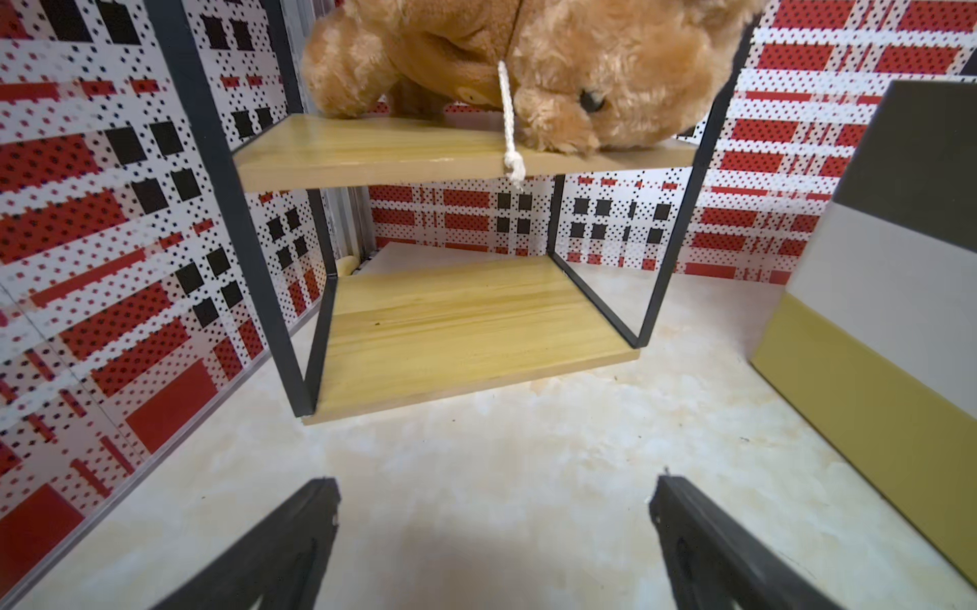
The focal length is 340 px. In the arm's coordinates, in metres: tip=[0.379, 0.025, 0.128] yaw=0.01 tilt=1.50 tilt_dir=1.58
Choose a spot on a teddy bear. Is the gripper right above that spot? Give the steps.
Teddy bear: at (619, 68)
Spot straight below the gripper: below the picture
Offset right in the picture ≈ 0.057 m
Offset up in the picture ≈ 0.139 m
Picture right, in the arm's axes = (cos(yaw), sin(yaw)) = (cos(0.01), sin(0.01)) = (1.000, 0.010)
Picture up, in the arm's axes = (-sin(yaw), cos(yaw)) = (-0.010, 1.000)
Move = offset right × picture right + offset up × picture up = 0.057 × (1.000, 0.010) + 0.139 × (-0.010, 1.000) = (0.056, 0.140) m
Target = tip + move = (0.379, 0.025) + (0.056, 0.140) = (0.435, 0.165) m
Length of the move = √(0.056² + 0.140²) = 0.151 m
Lined up (within 0.02 m)? 0.151 ≥ 0.02, so no
